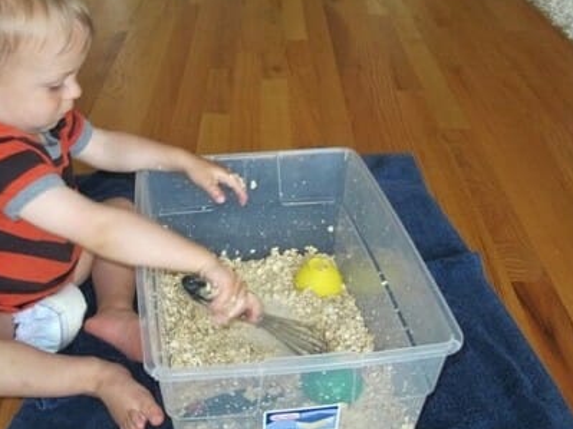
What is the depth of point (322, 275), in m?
1.043
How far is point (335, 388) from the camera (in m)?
0.777
